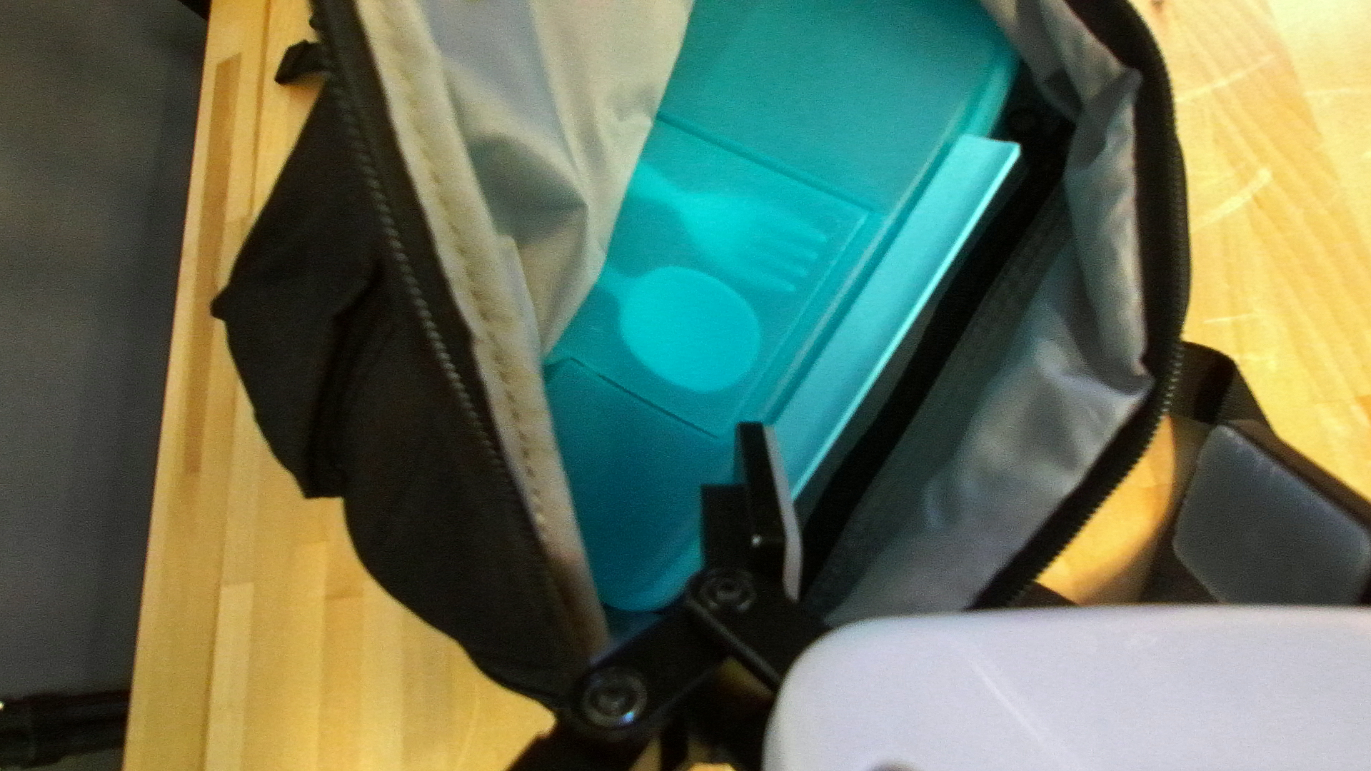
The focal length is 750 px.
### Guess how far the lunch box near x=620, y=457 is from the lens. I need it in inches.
9.1 in.

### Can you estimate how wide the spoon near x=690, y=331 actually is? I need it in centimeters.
3.5 cm.

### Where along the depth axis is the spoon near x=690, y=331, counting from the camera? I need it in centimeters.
23.1 cm.

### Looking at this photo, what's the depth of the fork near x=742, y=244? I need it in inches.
9.1 in.

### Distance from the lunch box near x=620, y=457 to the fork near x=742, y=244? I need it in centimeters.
7.5 cm.

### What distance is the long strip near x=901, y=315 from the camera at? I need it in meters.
0.208 m.

